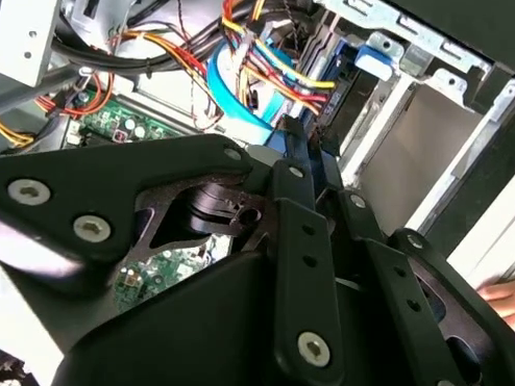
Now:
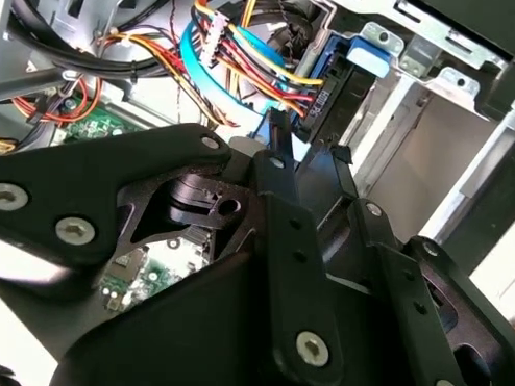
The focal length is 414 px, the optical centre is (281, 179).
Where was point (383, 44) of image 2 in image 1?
[386, 50]
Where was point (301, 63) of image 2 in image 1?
[312, 64]
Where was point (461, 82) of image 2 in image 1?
[452, 81]
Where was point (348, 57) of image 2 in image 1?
[357, 64]
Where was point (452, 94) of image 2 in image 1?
[444, 89]
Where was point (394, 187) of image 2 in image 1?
[389, 165]
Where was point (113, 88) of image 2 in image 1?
[123, 80]
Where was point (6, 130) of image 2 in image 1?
[20, 123]
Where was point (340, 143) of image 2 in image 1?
[348, 134]
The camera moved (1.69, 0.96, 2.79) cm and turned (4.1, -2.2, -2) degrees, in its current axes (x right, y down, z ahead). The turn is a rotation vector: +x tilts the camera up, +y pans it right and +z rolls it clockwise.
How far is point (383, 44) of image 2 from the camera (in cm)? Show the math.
In image 1: (386, 50)
Lens distortion: small
Corrected for the turn = (386, 50) rotated by (-4.1, 2.2, 2) degrees = (405, 85)
Shift in y = 85 - 44 = 41 px
Pixels from centre = 85 - 179 = -94 px
Depth = (focal length · move down - pixels from centre · move ahead) / shift = (414 · 0.96 - (-94) · 2.79) / 41 = (397.44 - (-262.26)) / 41 = 659.7 / 41 = 16.1 cm
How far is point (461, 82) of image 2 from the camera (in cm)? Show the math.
In image 1: (452, 81)
Lens distortion: small
Corrected for the turn = (452, 81) rotated by (-4.1, 2.2, 2) degrees = (471, 117)
Shift in y = 117 - 82 = 35 px
Pixels from centre = 117 - 179 = -62 px
Depth = (focal length · move down - pixels from centre · move ahead) / shift = (414 · 0.96 - (-62) · 2.79) / 35 = (397.44 - (-172.98)) / 35 = 570.42 / 35 = 16.3 cm
